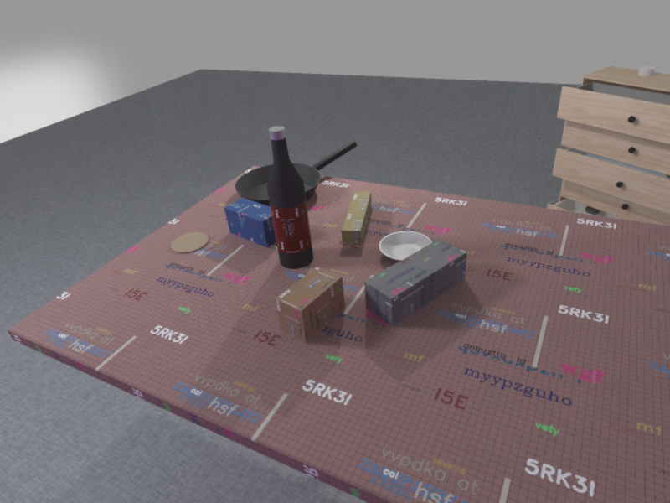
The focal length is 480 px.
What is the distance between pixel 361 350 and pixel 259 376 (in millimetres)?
178

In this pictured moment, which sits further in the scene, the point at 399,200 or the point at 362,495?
the point at 399,200

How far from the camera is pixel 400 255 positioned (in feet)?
3.442

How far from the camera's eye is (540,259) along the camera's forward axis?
100.1 cm

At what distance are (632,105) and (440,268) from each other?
62.05 inches

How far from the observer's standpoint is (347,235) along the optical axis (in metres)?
1.097

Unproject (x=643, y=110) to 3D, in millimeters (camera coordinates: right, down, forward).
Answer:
(1230, -562, 1910)

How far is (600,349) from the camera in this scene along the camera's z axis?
2.568ft

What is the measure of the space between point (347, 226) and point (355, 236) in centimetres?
3.0

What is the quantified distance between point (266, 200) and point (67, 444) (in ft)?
3.923

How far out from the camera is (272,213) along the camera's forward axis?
0.990 m

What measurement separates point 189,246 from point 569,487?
2.958ft

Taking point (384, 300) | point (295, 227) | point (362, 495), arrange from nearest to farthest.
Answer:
point (362, 495)
point (384, 300)
point (295, 227)

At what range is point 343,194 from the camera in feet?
4.348

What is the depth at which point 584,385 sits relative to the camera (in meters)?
0.726

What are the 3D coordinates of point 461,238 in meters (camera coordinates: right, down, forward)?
(0.287, -0.030, 1.093)

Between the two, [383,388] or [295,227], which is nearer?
[383,388]

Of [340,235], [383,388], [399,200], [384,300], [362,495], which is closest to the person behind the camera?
[362,495]

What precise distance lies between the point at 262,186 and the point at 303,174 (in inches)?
4.93

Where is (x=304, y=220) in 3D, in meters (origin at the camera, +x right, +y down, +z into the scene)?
(-0.064, -0.064, 0.999)

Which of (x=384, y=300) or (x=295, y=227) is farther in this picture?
(x=295, y=227)

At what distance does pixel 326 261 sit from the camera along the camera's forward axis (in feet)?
3.473

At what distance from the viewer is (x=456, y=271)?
932mm
